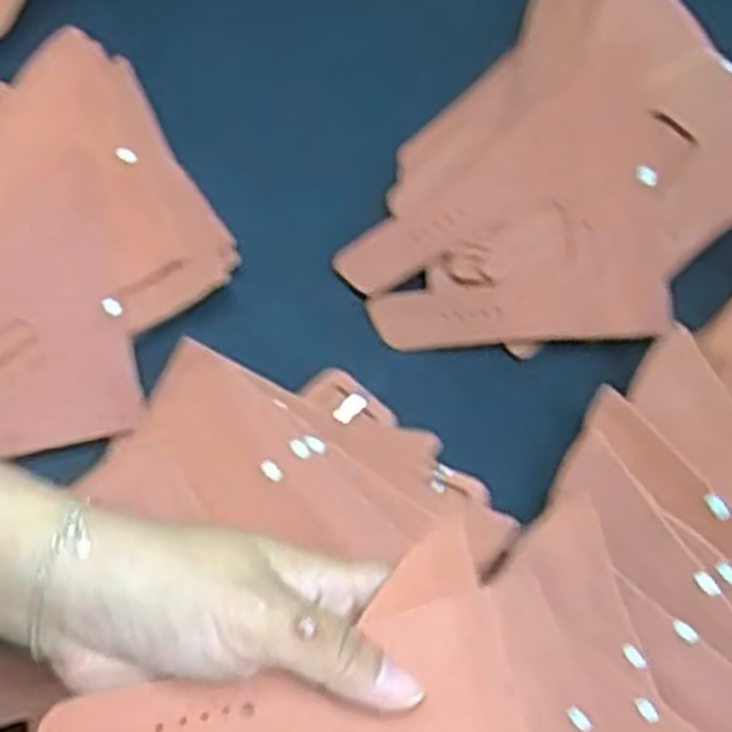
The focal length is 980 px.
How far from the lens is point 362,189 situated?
1.775 ft

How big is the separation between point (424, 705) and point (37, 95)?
16.18 inches

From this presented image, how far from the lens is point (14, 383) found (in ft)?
1.700

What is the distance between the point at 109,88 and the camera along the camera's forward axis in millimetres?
551

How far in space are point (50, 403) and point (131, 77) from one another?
0.623ft

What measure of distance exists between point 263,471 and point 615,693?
0.621ft

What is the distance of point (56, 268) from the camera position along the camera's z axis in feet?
1.717

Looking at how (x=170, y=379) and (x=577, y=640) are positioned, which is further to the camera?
(x=170, y=379)

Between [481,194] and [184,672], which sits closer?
[184,672]

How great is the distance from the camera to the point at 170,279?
0.518 meters

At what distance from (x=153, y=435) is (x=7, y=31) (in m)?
0.262

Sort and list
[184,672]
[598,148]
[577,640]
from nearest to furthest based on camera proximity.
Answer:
1. [184,672]
2. [577,640]
3. [598,148]

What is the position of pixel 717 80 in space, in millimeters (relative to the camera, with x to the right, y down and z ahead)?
(181, -147, 502)

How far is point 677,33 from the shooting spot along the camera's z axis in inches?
19.98

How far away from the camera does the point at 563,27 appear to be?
20.29 inches

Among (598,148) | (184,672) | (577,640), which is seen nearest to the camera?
(184,672)

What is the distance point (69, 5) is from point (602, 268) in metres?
0.345

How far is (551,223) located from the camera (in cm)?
49.7

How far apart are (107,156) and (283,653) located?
1.099 ft

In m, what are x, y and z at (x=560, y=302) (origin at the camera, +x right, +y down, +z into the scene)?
(0.099, -0.032, 0.502)

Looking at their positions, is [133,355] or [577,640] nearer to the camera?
[577,640]

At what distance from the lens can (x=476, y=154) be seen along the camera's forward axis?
507 mm

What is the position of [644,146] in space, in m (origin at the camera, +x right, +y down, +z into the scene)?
(0.142, -0.112, 0.498)
